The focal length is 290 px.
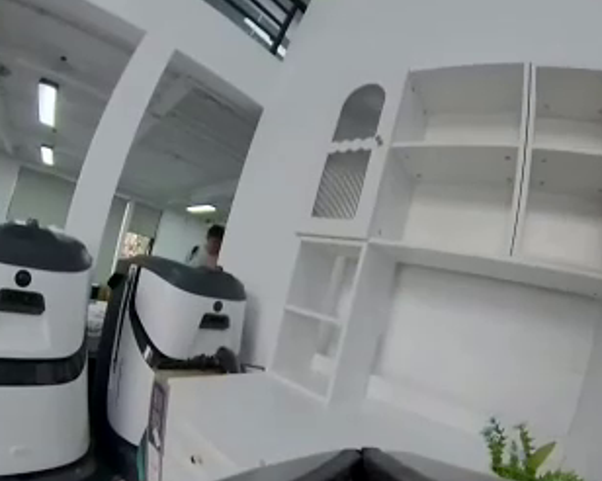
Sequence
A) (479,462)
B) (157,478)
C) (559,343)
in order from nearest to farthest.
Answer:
(479,462)
(559,343)
(157,478)

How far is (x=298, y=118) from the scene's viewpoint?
1885mm

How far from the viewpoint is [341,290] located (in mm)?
1199

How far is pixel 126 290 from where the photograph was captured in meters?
1.323

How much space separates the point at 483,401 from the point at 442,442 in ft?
0.794

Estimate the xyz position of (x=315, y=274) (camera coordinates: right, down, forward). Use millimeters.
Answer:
(53, 125, 1092)

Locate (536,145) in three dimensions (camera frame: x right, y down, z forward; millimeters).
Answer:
(594, -281, 633)

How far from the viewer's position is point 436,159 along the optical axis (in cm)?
89.0

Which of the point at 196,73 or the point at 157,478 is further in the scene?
the point at 196,73

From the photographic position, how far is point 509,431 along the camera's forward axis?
0.635 m

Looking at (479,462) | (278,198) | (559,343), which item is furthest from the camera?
(278,198)

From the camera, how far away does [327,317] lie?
0.873m

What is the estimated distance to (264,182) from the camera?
191.3 centimetres

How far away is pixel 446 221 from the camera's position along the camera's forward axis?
97.1cm

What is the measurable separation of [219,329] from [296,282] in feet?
1.821

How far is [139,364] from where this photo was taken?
1130 mm

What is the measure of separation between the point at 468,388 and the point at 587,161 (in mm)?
771

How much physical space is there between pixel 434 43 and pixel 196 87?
178.7 centimetres

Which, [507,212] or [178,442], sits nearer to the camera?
[178,442]

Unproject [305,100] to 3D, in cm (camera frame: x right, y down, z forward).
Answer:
(1.3, -89.9, 189.3)

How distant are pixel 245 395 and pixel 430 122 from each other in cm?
120.6

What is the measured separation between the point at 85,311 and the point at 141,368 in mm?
325

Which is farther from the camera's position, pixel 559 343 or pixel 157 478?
pixel 157 478
